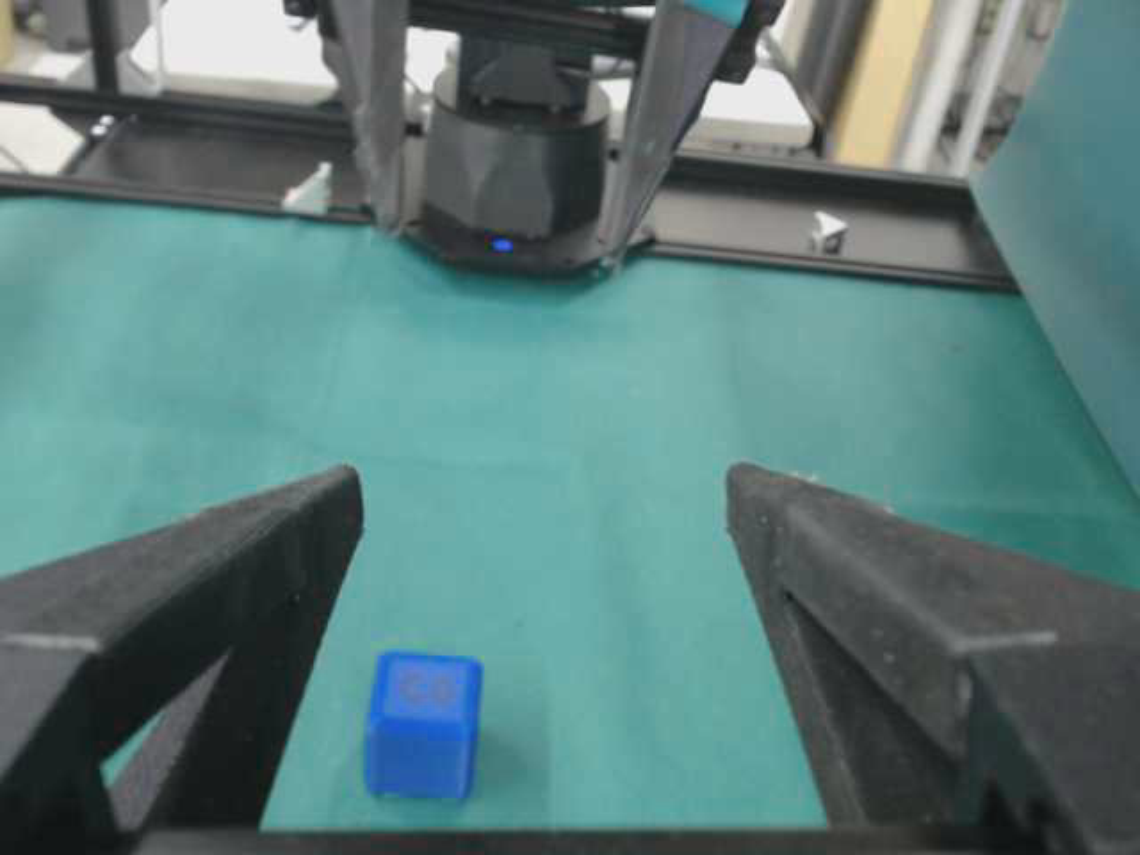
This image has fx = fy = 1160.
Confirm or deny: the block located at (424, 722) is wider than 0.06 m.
no
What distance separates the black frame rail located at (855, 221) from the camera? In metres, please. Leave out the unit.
0.842
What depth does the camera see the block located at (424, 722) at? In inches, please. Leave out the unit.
15.8
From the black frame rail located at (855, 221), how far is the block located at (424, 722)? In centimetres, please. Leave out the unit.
57.4
